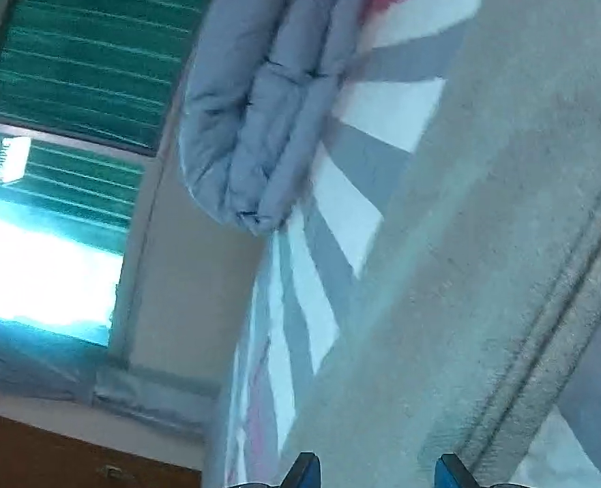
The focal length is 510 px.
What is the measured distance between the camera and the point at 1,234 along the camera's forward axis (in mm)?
1865

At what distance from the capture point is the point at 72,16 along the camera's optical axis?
5.536ft

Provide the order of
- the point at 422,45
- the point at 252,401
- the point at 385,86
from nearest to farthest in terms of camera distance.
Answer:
the point at 422,45 → the point at 385,86 → the point at 252,401

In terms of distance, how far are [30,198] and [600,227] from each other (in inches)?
82.54

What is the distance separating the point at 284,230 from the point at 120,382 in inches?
50.13

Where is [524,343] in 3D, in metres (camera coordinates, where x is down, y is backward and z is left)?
(0.028, -0.134, -0.065)

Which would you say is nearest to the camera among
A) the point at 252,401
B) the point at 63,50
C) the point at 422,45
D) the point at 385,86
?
the point at 422,45

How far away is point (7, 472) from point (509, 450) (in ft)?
8.607

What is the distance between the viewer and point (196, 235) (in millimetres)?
1813

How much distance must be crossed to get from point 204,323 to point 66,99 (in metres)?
1.040

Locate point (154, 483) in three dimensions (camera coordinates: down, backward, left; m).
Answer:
(1.032, -2.029, 0.693)

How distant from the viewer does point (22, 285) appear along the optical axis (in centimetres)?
192.5

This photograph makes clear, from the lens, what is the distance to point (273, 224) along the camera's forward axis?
92.5 centimetres

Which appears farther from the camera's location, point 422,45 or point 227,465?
point 227,465

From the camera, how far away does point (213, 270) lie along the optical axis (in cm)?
183.4

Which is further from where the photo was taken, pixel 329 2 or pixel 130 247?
pixel 130 247

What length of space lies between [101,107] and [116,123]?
0.089m

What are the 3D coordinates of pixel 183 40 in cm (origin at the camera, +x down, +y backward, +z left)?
(-76.3, -174.5, 44.9)

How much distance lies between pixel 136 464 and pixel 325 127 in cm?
183.2

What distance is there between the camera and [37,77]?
173.8cm

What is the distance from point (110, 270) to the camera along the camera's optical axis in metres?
1.935

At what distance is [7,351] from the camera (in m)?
1.751

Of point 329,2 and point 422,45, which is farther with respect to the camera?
point 329,2
